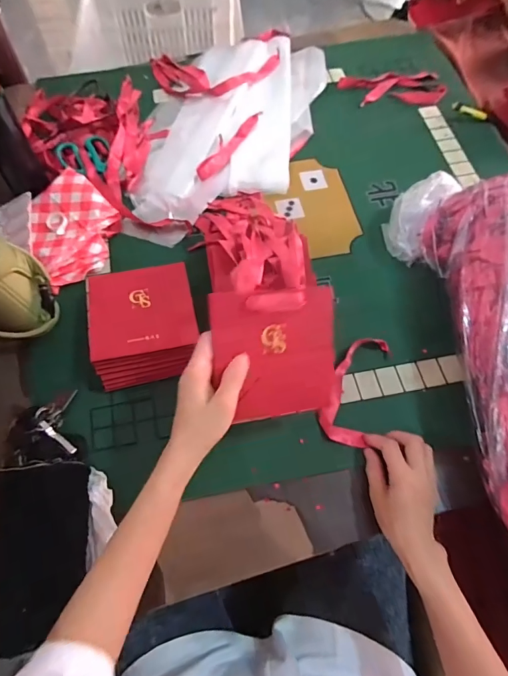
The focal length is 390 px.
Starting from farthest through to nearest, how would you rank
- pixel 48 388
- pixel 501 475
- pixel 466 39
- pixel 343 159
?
pixel 466 39, pixel 343 159, pixel 48 388, pixel 501 475

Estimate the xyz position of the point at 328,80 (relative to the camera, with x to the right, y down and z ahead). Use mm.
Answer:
(145, -507, 796)

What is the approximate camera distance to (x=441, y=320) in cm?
58.7

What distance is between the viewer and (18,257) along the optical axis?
0.47 m

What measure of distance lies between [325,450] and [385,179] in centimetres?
49.8

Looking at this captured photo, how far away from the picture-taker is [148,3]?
118.0 centimetres

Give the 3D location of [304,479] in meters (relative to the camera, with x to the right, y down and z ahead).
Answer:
(0.063, 0.182, 0.496)

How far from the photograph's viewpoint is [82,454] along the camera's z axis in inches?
19.24

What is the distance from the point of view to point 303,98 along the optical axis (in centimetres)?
77.6

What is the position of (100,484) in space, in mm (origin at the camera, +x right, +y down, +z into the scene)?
(-188, 180, 464)

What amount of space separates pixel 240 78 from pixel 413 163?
375 millimetres

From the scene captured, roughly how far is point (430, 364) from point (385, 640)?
1.191 feet

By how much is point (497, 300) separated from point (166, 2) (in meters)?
1.30

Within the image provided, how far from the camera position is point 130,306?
0.53 meters

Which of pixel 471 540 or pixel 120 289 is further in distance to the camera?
pixel 471 540

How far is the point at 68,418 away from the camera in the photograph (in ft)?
1.66

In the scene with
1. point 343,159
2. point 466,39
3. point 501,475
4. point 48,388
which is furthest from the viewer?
point 466,39

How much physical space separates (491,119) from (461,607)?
2.706 feet

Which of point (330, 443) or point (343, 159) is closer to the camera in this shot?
point (330, 443)

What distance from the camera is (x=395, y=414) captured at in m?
0.54

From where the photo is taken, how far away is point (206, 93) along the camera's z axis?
0.78 metres

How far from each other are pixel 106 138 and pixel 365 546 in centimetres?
79.3

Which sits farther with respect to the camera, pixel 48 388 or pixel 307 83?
pixel 307 83
